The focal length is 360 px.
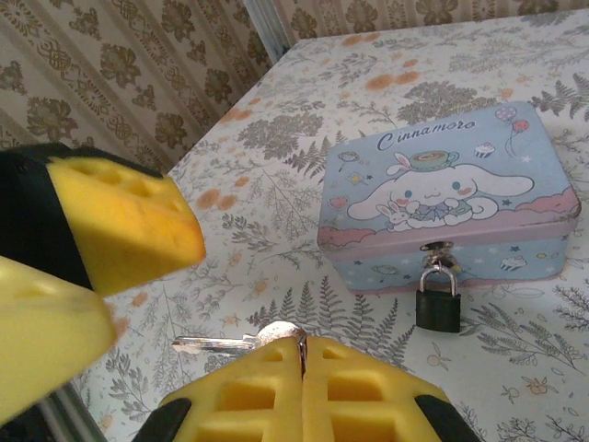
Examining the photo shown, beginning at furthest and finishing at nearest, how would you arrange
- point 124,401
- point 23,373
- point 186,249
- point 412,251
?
point 124,401 > point 412,251 > point 186,249 > point 23,373

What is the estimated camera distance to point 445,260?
0.863 ft

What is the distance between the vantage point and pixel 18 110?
51.2 cm

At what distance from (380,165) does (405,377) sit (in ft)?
0.843

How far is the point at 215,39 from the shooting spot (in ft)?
2.344

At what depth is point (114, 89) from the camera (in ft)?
1.967

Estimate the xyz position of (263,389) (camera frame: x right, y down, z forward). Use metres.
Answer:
(-0.007, 0.034, 0.072)

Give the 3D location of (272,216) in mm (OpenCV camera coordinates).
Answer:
(-29, -5, 437)

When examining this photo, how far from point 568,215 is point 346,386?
0.215 meters

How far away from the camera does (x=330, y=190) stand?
31.5cm

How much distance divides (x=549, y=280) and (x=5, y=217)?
1.083ft

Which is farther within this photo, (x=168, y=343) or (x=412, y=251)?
(x=168, y=343)

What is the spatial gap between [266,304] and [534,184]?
0.814 feet

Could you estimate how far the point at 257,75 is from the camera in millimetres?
810

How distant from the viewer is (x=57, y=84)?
1.766 feet

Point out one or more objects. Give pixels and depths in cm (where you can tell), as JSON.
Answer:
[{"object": "tin", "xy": [451, 197], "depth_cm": 25.9}, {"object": "silver key", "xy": [226, 343]}, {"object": "small black padlock", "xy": [437, 302], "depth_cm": 26.5}]

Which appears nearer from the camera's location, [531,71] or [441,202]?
[441,202]

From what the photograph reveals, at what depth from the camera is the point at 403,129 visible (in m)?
0.326
